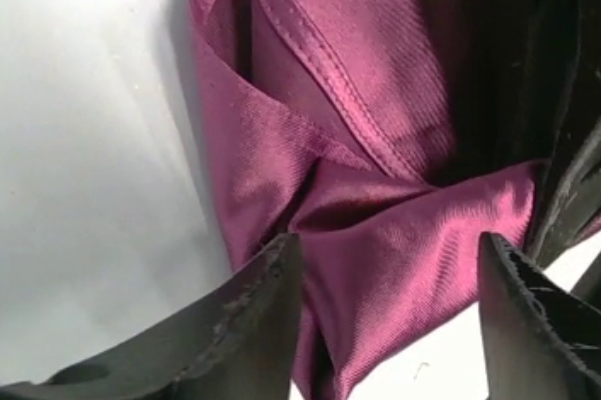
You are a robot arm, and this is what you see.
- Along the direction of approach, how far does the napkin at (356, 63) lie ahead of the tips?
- Approx. 5.5 centimeters.
